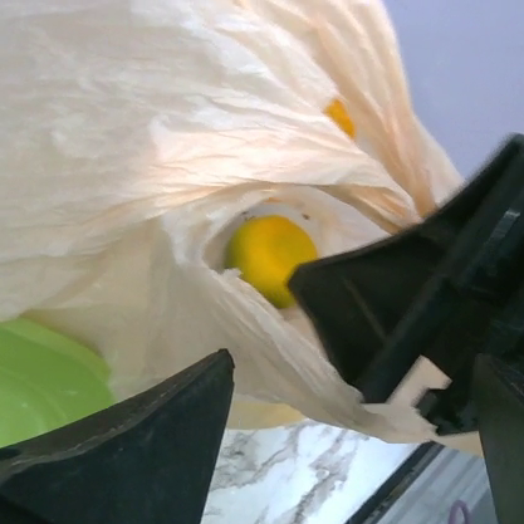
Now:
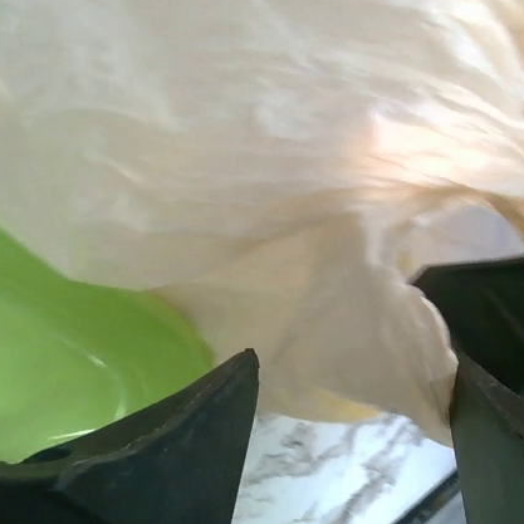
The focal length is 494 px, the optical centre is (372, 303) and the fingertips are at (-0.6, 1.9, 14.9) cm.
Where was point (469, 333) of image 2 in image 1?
[334, 323]
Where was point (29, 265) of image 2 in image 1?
out of view
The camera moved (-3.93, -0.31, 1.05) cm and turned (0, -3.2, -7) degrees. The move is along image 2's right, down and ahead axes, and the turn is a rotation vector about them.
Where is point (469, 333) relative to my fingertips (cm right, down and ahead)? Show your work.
Match in image 1: (334, 323)
Lens distortion: small
Without the rotation = (334, 323) rotated by (0, 3.2, 7) degrees = (359, 320)
Shift in x = 359 − 469 = -110 px
Pixels from centre = 359 − 372 = -13 px
Depth = (focal length × move right − pixels from centre × move ahead) / shift = (494 × (-3.93) − (-13) × 1.05) / (-110) = (-1941.42 − (-13.65)) / (-110) = -1927.77 / (-110) = 17.5 cm
Right of the camera = (x − centre x) × depth / focal length = (469 − 372) × 17.5 / 494 = 3.4 cm
Down from the camera = (y − centre y) × depth / focal length = (333 − 303) × 17.5 / 494 = 1.1 cm
Offset = (right, down, depth) − fingertips = (3.4, 1.1, 17.5) − (-0.6, 1.9, 14.9) = (4.0, -0.8, 2.6) cm
Is that point where the fingertips would close? no
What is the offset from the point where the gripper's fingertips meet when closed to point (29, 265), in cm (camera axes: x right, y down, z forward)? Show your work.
Match in image 1: out of view, so can't triangulate
Depth ≈ 23.6 cm
Right of the camera ≈ -16.6 cm
Down from the camera ≈ -1.8 cm
Offset = (right, down, depth) − fingertips = (-16.6, -1.8, 23.6) − (-0.6, 1.9, 14.9) = (-16.0, -3.7, 8.7) cm
Is that point where the fingertips would close? no
